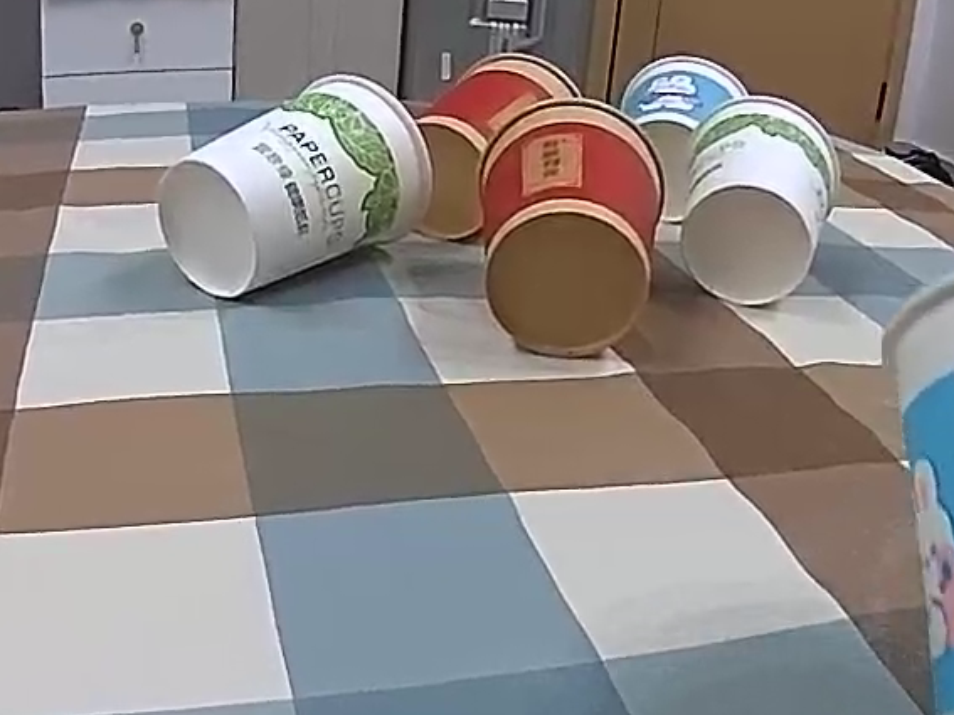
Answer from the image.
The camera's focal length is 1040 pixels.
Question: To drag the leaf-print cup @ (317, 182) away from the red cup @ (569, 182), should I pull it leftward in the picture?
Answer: yes

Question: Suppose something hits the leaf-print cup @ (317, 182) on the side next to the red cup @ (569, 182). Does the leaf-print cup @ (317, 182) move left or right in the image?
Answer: left

